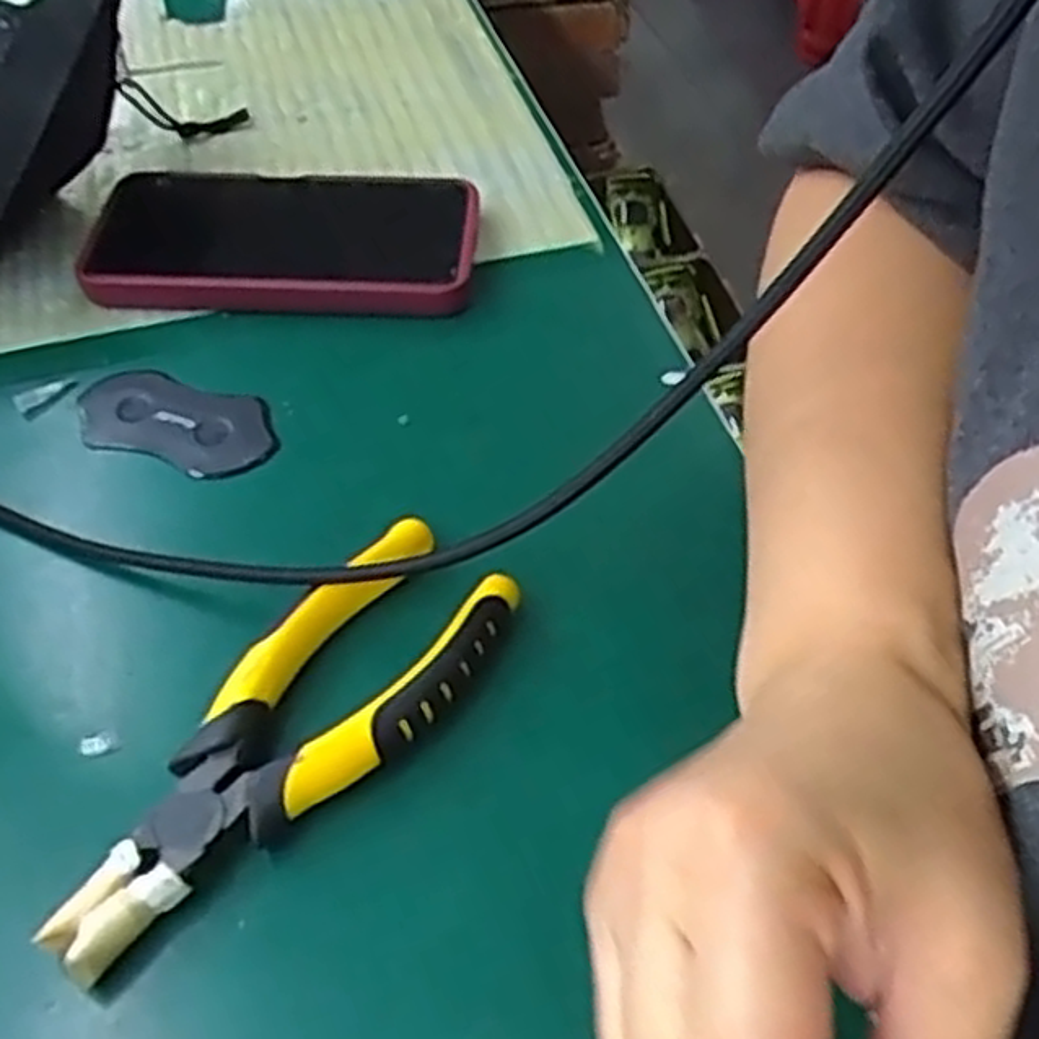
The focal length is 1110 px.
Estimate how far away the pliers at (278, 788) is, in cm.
33.1
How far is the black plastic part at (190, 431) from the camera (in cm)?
42.7
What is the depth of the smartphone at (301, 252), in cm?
48.5
